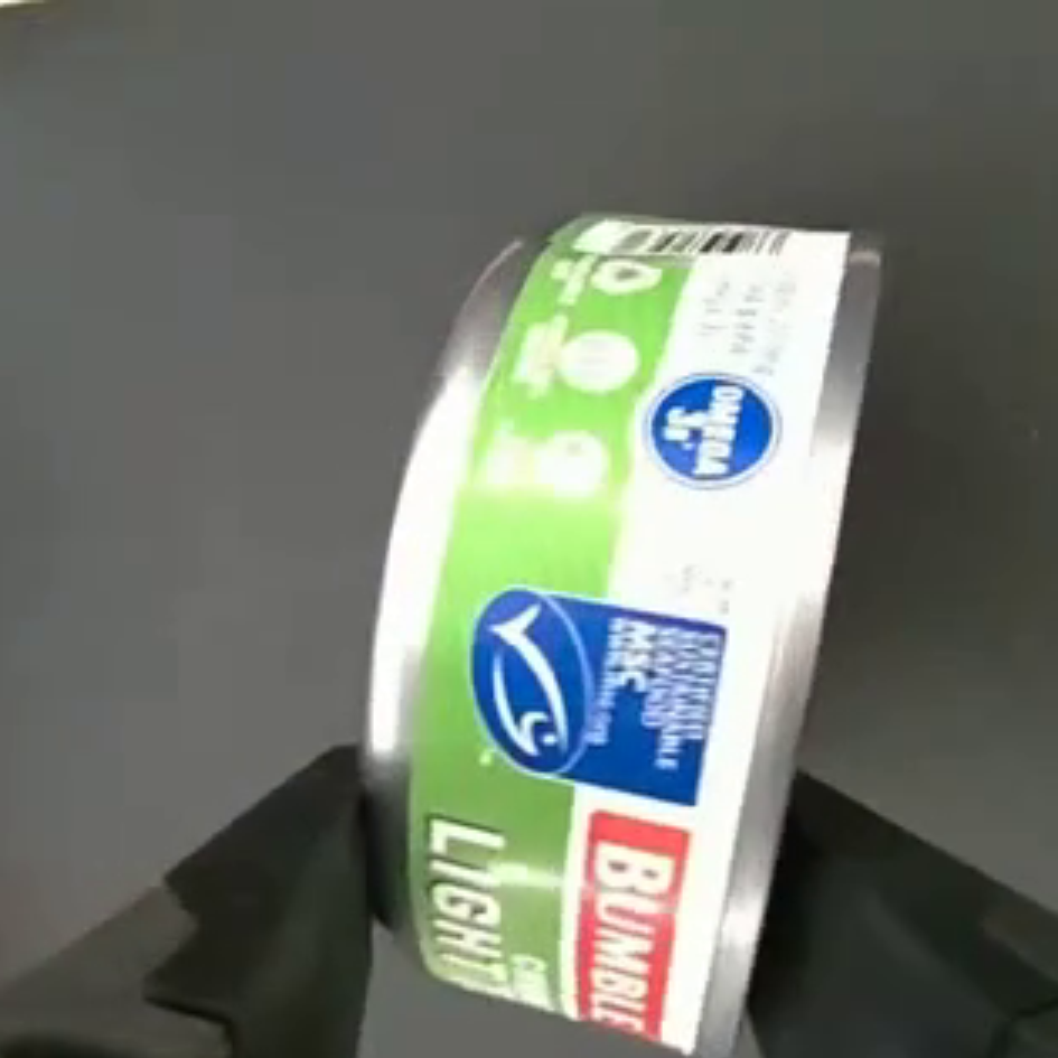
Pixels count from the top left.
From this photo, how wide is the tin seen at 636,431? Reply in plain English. Probably around 3.3 centimetres.
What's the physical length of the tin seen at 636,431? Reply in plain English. It comes to about 6.9 centimetres.
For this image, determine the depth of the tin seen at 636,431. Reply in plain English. About 8.1 centimetres.
